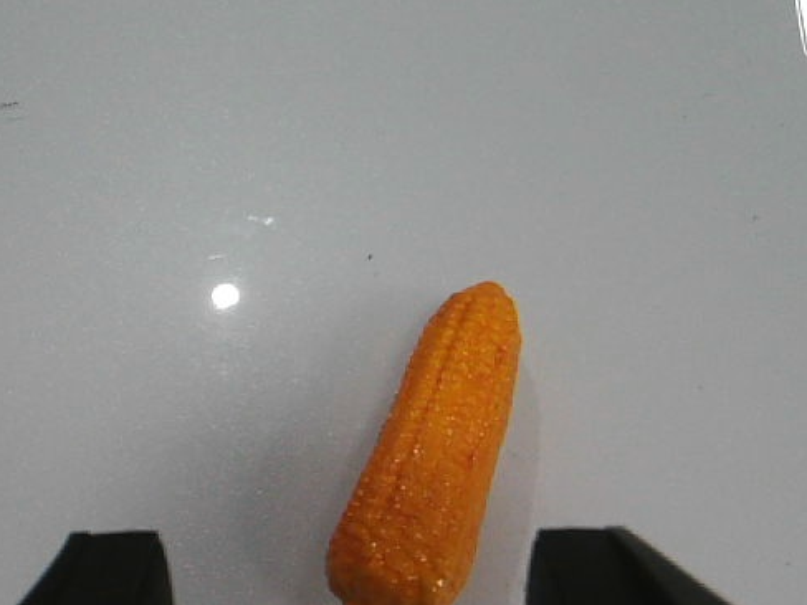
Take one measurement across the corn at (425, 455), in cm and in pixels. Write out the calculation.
Real span: about 4.1 cm
Endpoints: (380, 436), (490, 484)
Apparent span = sqrt((490 - 380)^2 + (484 - 436)^2) = 120 px
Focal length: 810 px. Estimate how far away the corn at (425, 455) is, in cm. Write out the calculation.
Distance from the camera = focal length * real span / apparent span = 810 * 4.1 / 120 = 27.7 cm
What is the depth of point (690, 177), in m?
0.359
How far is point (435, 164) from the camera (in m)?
0.372
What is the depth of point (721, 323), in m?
0.329
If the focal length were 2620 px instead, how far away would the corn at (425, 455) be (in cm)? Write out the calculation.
Distance from the camera = focal length * real span / apparent span = 2620 * 4.1 / 120 = 89.5 cm
